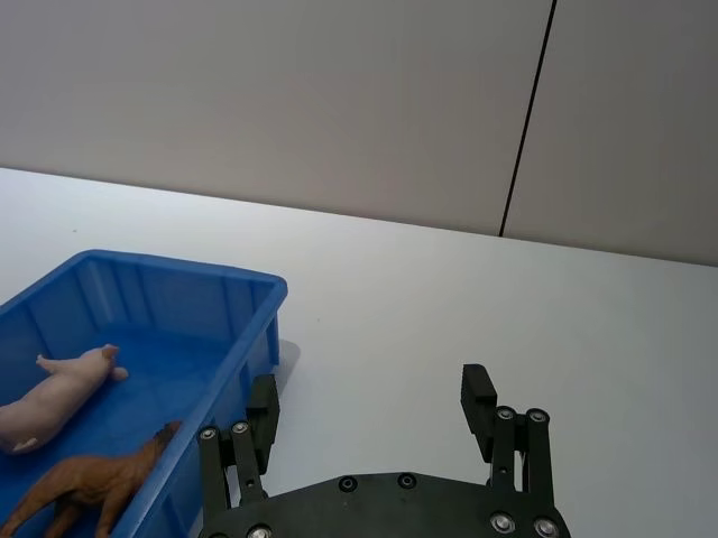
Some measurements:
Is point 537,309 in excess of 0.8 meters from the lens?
no

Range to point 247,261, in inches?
about 19.4 inches

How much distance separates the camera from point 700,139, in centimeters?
about 45.2 centimeters

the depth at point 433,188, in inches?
about 21.9 inches

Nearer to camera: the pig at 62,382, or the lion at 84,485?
the lion

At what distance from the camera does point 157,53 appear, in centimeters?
about 54.6 centimeters

